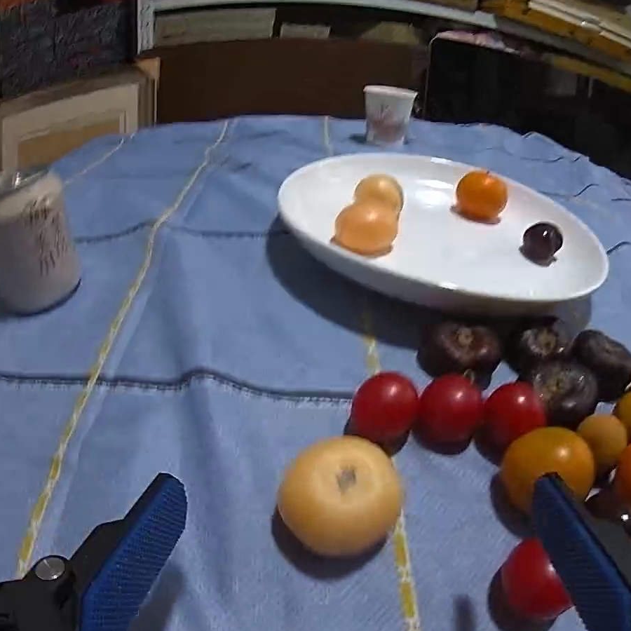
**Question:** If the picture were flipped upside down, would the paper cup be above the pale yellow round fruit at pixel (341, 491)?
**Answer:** No

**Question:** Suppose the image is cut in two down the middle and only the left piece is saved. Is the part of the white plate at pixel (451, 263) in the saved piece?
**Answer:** No

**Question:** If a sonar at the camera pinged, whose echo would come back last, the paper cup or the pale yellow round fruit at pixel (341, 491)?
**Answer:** The paper cup

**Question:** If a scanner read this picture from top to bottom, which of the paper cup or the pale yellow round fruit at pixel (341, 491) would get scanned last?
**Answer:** The pale yellow round fruit

